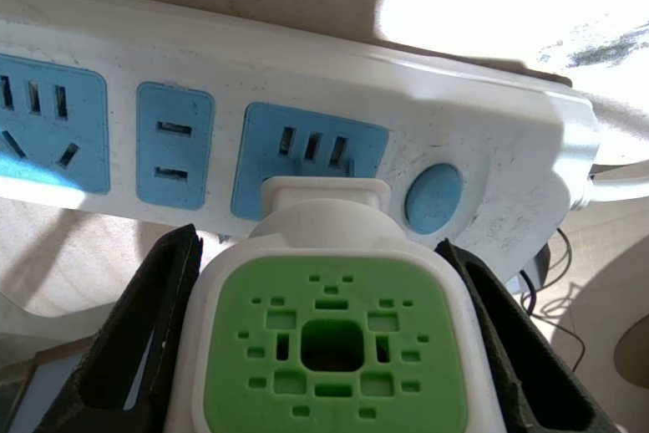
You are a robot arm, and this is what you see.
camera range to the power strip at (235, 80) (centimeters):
13.2
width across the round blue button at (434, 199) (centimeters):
1.5
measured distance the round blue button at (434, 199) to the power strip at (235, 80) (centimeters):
6.3
